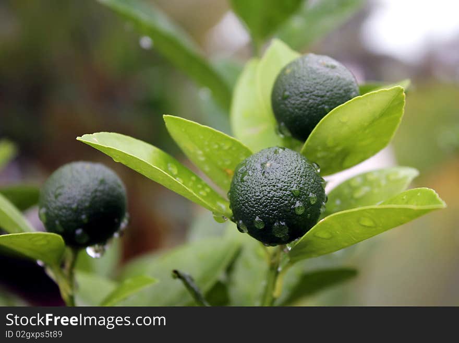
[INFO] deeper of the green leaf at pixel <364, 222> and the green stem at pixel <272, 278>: the green stem
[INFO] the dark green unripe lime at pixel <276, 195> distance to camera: 22.2 cm
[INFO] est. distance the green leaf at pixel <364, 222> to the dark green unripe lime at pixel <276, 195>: 2.7 cm
